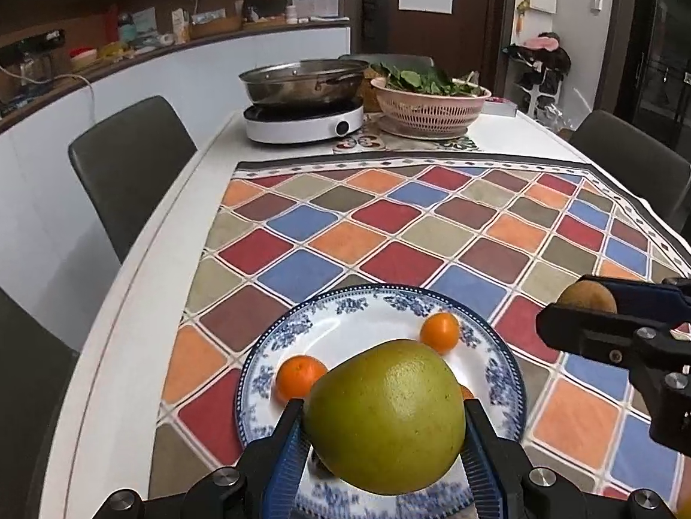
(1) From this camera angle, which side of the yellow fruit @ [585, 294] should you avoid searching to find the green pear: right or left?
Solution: Right
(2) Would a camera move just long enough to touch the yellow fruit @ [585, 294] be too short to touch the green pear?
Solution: No
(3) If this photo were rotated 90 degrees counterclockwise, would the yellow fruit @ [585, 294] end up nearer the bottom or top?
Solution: Top
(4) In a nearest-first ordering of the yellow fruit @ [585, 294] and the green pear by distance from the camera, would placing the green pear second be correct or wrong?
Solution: Wrong
